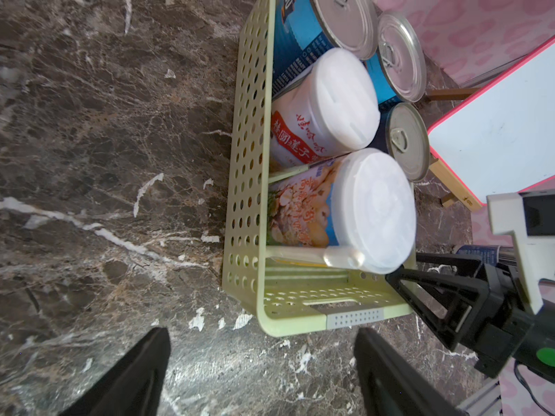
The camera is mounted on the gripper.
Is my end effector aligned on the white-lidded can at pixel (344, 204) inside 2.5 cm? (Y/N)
N
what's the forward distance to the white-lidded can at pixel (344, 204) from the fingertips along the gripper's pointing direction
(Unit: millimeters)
around 42 mm
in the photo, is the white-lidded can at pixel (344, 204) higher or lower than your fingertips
higher
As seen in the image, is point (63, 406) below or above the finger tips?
below
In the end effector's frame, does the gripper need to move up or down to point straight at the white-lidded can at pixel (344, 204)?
up
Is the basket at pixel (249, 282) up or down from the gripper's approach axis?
down
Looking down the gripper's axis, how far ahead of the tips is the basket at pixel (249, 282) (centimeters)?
around 5.8 cm
